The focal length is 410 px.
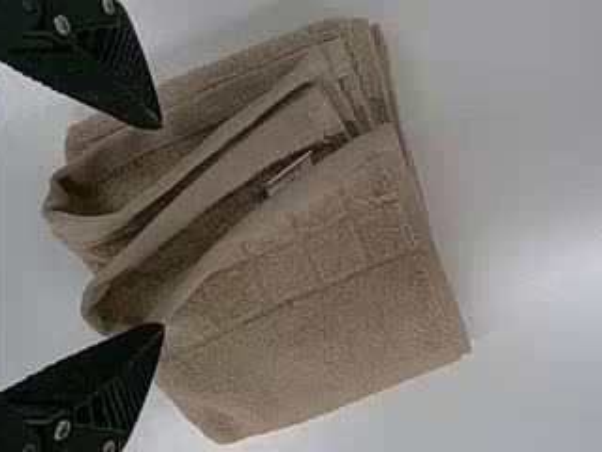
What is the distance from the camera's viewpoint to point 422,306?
242mm

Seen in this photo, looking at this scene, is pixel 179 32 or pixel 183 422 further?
pixel 183 422

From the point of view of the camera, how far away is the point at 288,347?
0.244m

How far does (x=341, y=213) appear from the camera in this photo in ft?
0.730

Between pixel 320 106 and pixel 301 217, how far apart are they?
0.059m

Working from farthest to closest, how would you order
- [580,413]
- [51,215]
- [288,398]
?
[580,413] > [288,398] > [51,215]

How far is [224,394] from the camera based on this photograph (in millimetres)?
248

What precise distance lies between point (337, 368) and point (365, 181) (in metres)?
0.117

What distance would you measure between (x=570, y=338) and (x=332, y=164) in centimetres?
22.8

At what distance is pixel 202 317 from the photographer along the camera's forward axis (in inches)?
9.24

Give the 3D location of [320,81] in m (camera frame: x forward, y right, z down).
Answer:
(0.209, 0.010, -0.074)

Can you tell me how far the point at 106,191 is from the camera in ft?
0.719

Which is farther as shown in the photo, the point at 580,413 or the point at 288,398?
the point at 580,413

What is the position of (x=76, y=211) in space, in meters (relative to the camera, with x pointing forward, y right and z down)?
(0.216, -0.116, -0.007)

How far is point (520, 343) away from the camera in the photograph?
0.947 feet

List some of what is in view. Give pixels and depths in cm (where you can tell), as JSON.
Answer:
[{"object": "small label", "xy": [288, 174], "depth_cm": 21.9}, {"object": "towel", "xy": [322, 319], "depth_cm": 24.1}, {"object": "table", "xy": [555, 189], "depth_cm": 25.2}, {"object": "looped folds", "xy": [128, 274]}]

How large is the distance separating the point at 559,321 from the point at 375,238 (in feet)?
0.549

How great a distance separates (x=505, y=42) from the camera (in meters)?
0.223
